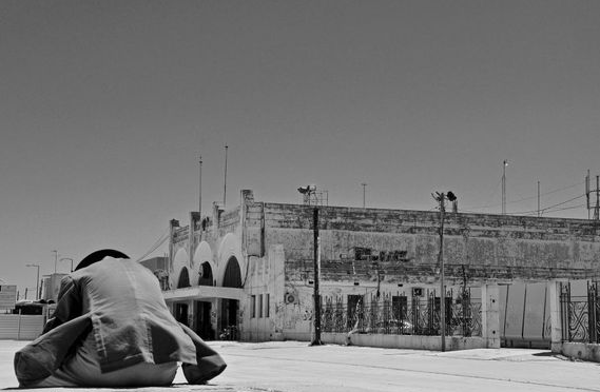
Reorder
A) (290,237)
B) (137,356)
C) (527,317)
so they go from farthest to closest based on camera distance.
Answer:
(290,237), (527,317), (137,356)

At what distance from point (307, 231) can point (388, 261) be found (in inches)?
190

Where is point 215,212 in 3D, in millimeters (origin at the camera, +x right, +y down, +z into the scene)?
(-4836, 938, 52915)

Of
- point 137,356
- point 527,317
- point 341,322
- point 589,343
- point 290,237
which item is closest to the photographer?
point 137,356

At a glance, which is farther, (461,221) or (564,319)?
(461,221)

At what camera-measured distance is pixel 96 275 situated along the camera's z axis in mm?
9144

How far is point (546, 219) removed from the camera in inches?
2136

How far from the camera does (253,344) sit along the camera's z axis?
40.8 m

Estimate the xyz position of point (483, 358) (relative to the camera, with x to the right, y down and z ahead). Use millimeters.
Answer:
(4974, 4417, 25007)

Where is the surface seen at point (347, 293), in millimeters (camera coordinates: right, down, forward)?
(2248, 4622, 43715)

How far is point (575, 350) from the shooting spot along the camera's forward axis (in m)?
23.6

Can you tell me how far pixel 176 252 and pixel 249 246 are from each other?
12880 mm

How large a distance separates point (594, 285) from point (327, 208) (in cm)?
2651

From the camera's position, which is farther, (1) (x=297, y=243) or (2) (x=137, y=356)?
(1) (x=297, y=243)

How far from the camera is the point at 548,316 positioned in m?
30.7

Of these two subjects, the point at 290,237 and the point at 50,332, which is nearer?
the point at 50,332

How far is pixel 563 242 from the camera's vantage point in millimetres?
54380

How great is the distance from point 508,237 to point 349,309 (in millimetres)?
17810

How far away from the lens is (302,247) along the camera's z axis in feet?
161

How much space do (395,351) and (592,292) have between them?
7967 mm

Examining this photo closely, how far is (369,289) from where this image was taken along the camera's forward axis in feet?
145

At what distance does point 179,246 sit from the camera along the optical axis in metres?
59.7

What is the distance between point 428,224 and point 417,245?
1473 millimetres
